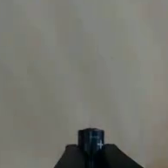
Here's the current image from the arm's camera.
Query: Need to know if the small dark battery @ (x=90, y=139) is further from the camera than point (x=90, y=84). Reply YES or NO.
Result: NO
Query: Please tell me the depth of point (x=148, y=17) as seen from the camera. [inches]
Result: The depth is 8.0 in.
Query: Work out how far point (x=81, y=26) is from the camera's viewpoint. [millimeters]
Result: It's about 184 mm away.
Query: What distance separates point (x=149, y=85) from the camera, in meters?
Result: It's about 0.201 m away.
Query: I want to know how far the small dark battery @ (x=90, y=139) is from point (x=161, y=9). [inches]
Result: Looks like 5.6 in.
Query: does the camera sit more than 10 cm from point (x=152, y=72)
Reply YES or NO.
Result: YES
